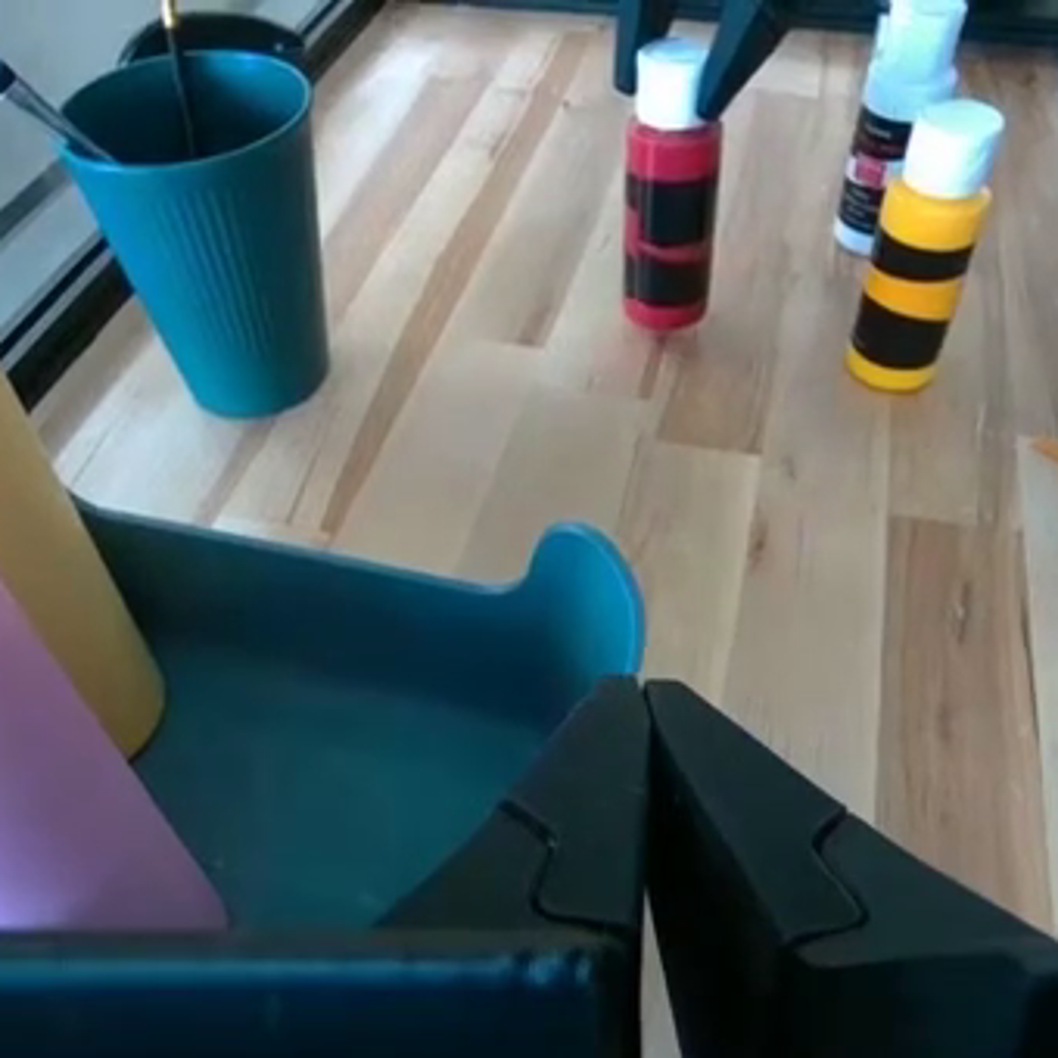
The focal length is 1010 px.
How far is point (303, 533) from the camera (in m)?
0.34
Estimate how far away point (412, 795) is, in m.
0.27
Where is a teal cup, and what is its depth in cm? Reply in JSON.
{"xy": [210, 219], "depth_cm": 30.8}
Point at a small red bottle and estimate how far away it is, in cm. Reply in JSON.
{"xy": [673, 138], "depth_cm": 33.9}
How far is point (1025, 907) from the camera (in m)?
0.25
